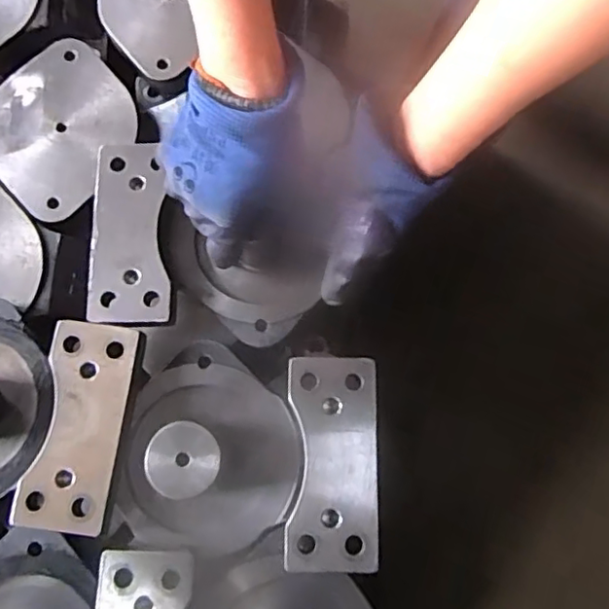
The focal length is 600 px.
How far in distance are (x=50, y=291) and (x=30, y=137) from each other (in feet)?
0.46

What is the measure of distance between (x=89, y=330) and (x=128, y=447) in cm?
9.1

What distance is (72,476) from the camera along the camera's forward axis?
0.41 m

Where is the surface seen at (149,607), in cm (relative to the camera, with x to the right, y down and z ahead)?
(-10.3, 20.2, 39.8)

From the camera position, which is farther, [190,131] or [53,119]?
[53,119]

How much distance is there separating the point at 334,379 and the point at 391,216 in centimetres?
12.3

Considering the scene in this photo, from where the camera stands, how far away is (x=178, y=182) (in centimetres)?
38.8

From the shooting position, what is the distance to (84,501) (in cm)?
41.0

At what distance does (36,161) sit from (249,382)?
27.2 cm

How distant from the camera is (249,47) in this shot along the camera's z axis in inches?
13.15

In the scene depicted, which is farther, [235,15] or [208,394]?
[208,394]

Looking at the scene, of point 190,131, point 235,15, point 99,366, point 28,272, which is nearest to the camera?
point 235,15

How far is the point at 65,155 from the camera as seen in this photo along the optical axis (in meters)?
0.52

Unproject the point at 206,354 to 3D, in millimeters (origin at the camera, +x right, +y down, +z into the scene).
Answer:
(-75, 38, 456)

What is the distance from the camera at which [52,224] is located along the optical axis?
508 mm

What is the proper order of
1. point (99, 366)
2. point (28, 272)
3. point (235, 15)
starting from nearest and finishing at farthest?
point (235, 15) < point (99, 366) < point (28, 272)

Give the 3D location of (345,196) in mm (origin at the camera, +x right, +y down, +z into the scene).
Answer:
(29, -75, 413)

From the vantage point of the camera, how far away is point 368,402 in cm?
42.6

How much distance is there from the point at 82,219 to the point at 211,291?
0.14m

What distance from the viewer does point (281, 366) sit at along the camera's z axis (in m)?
0.51

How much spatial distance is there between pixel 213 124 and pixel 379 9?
854 mm

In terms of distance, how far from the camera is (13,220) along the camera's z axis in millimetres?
505
